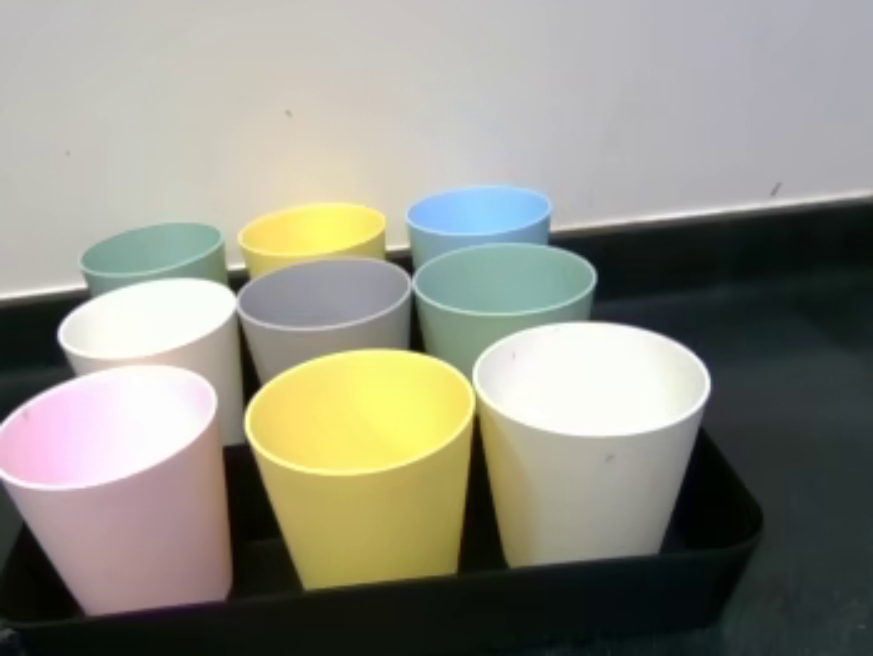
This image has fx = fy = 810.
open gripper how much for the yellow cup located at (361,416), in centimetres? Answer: 6.5 cm
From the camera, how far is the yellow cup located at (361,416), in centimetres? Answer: 29.9 cm
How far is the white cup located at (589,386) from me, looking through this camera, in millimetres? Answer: 294 mm
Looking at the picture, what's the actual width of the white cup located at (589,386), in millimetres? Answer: 66 mm
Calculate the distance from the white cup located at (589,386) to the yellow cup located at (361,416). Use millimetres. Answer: 83 mm
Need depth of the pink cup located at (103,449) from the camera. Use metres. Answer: 0.303 m
